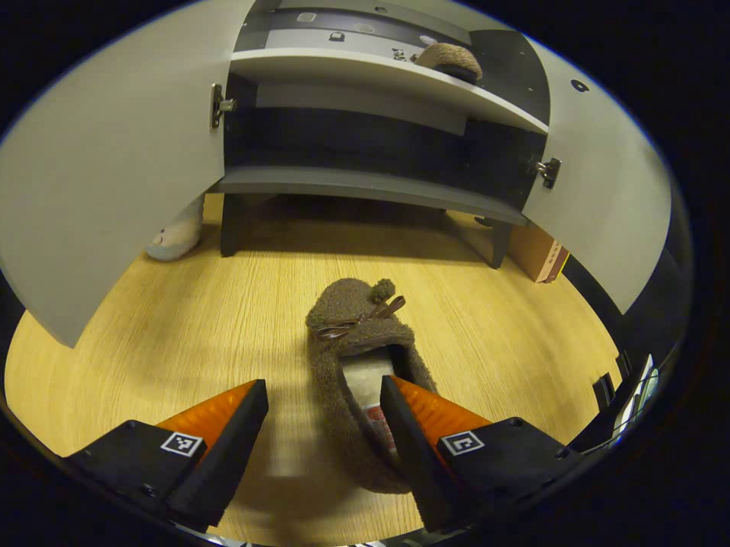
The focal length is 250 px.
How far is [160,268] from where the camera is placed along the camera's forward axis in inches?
10.15

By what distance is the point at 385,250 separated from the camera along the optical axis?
1.375ft

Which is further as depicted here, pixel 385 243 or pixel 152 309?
pixel 385 243

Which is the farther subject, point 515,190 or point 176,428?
point 515,190

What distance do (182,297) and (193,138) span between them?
0.208 m

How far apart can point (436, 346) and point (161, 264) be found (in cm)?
39.9

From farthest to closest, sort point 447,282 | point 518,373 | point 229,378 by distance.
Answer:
point 447,282
point 518,373
point 229,378

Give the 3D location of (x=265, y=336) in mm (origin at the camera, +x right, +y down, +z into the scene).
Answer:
(-101, 75, 227)

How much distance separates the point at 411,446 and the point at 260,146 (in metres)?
0.596

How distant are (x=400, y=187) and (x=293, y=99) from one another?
1.138 ft

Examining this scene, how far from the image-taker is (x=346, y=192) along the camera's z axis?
0.964ft

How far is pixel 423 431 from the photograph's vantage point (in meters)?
0.086

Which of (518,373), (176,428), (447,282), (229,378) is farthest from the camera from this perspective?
(447,282)

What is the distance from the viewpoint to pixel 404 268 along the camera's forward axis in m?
0.387

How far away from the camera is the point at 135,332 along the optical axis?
17.2 cm

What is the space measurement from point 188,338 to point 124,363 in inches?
3.44

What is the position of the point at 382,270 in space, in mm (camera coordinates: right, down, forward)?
(26, -6, 370)

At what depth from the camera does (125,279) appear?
0.220 meters

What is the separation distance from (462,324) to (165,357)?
0.360 metres

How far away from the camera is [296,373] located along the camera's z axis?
204 millimetres

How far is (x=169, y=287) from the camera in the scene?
237mm

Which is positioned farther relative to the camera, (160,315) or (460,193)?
(460,193)

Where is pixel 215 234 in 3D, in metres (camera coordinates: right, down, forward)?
(-0.250, -0.078, 0.352)
